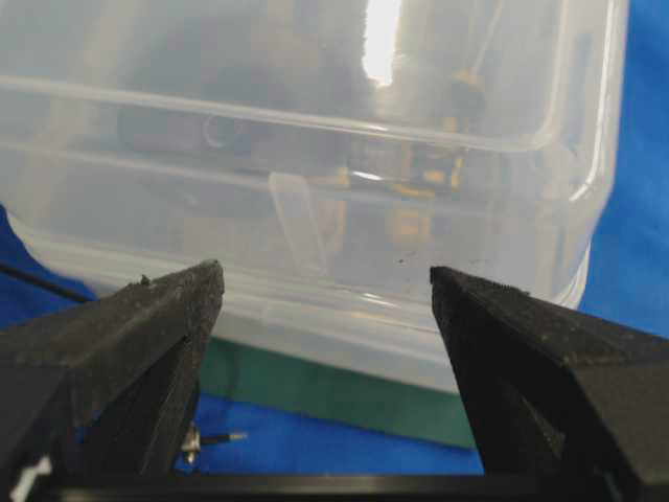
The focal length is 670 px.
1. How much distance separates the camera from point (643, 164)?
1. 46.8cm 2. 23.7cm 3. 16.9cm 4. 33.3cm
4
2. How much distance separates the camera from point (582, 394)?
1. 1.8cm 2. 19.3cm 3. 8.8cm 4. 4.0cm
3
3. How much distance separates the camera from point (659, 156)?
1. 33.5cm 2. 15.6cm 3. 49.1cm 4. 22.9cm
1
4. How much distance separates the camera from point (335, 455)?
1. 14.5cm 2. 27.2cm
2
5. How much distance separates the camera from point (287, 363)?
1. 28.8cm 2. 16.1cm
1
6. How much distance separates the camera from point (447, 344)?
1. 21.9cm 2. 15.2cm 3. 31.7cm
2
